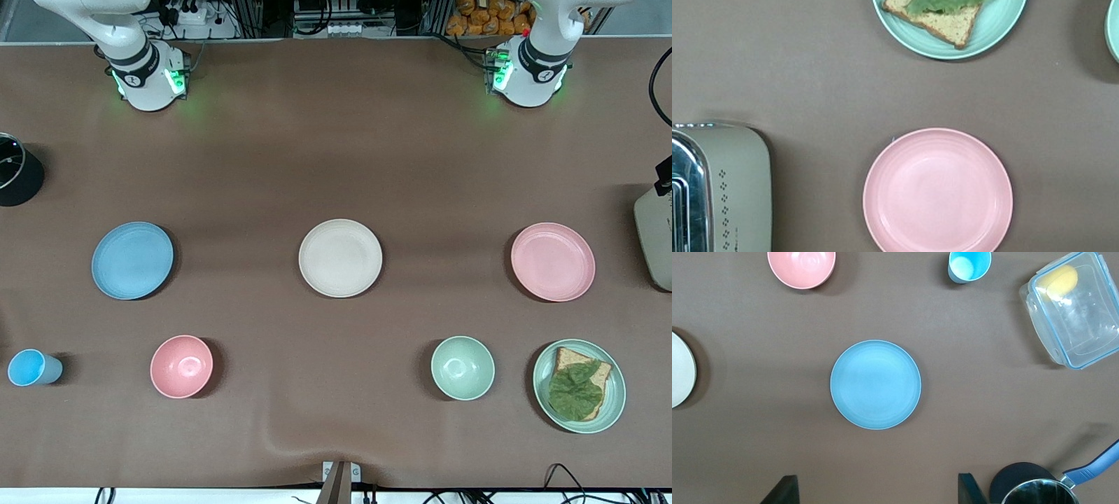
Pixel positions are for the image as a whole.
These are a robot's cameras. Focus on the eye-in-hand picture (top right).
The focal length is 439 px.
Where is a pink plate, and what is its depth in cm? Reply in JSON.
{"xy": [938, 200], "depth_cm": 60.4}
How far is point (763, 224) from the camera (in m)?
0.573
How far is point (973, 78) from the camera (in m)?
0.577
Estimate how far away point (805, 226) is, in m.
0.620
